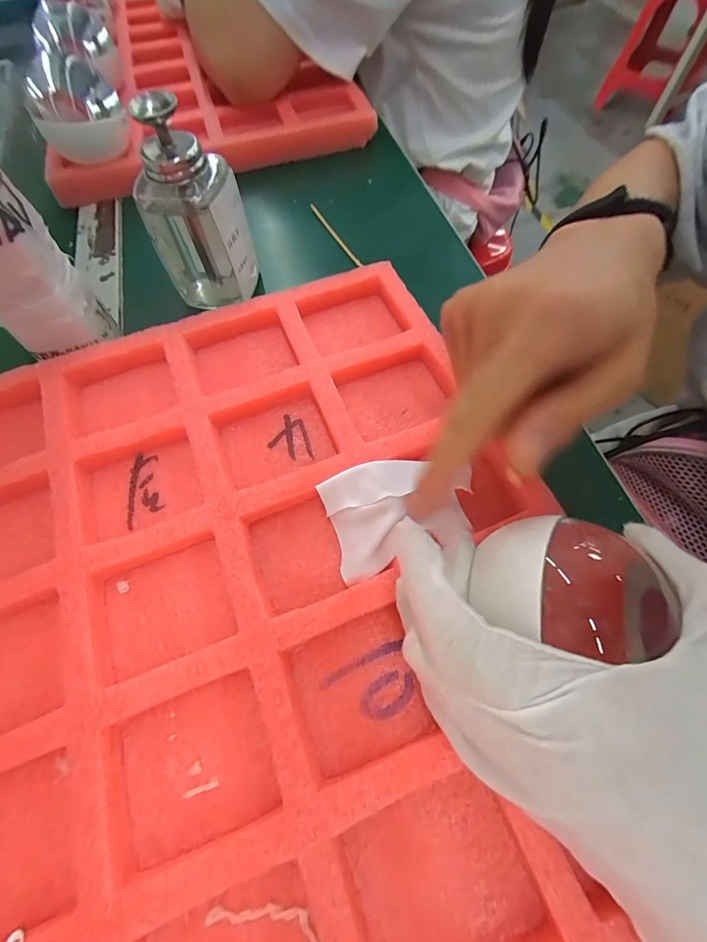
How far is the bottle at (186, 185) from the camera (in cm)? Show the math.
Edge pixels: (152, 90), (224, 307)
True size ≈ 16.0 cm
Size in the image = √((224 - 152)² + (307 - 90)²) = 229 px
Focal length ≈ 380 px
Depth = focal length · true size / size in the image = 380 · 16.0 / 229 = 26.6 cm
